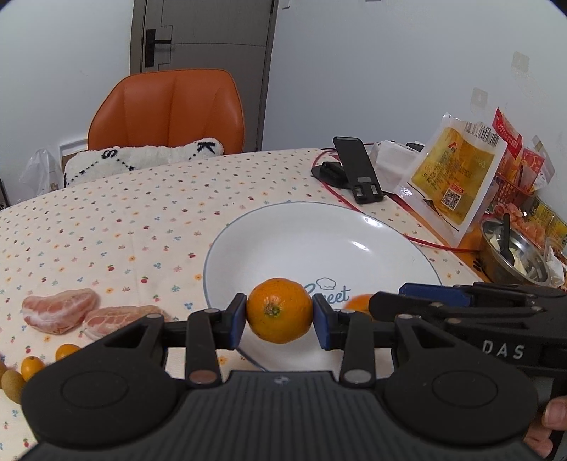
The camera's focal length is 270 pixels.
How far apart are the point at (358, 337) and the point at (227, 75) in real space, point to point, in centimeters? 74.5
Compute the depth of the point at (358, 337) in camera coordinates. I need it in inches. 3.2
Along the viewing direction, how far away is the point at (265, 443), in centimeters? 3.9
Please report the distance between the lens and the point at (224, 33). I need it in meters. 1.206
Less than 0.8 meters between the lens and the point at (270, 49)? no
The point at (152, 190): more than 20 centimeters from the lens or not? yes
